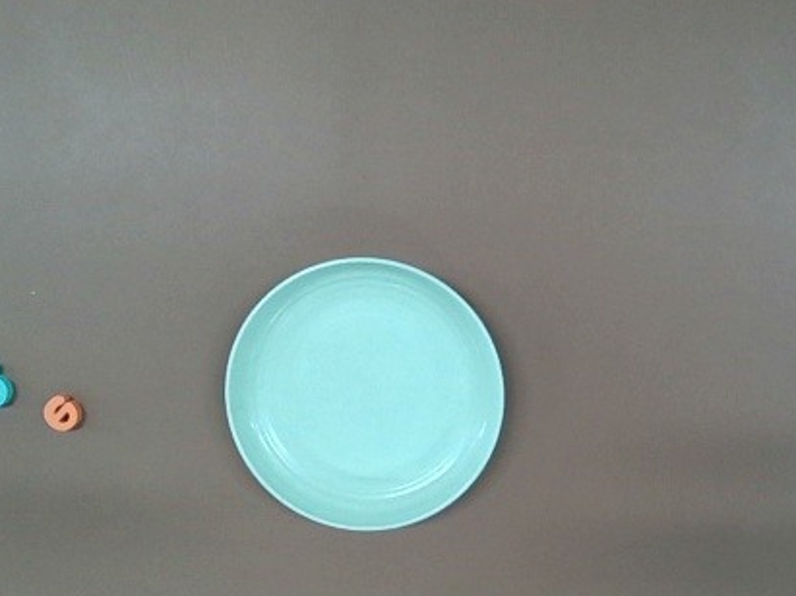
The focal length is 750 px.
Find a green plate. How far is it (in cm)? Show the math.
Position in the image: (365, 391)
Endpoints: (225, 393), (502, 393)
Size in the image = 502 - 225 = 277 px
Physical size: about 19.8 cm
Distance = focal length * physical size / size in the image = 750 * 19.8 / 277 = 53.6 cm
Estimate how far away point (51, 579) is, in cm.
59.3
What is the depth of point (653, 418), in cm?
55.6
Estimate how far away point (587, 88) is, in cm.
51.5
